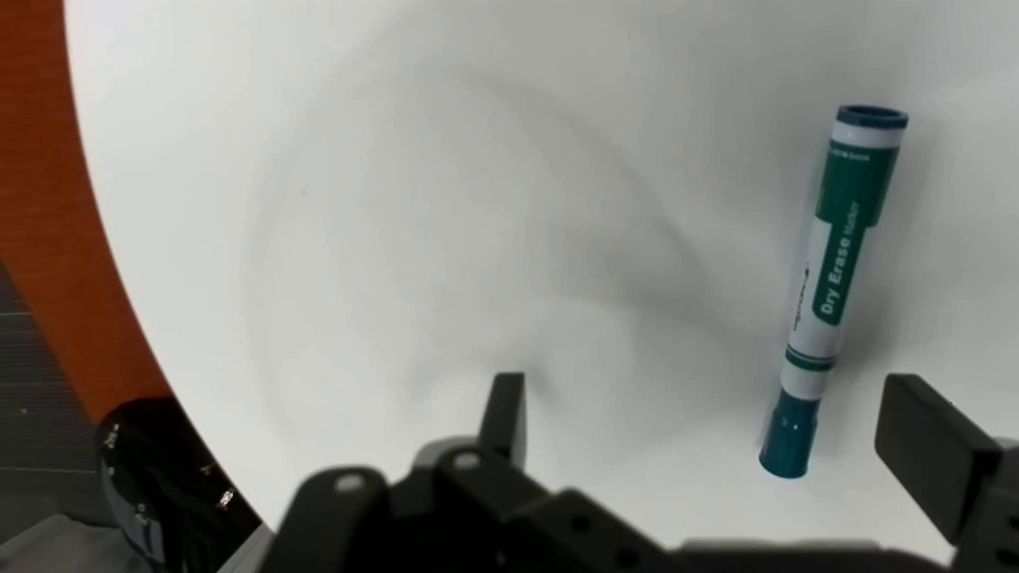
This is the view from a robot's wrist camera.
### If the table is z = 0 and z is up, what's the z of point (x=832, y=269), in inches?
Relative to the table, the height of point (x=832, y=269) is 1 inch.

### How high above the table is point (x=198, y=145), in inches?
Point (x=198, y=145) is 0 inches above the table.

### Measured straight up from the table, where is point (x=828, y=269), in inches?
Point (x=828, y=269) is 1 inch above the table.

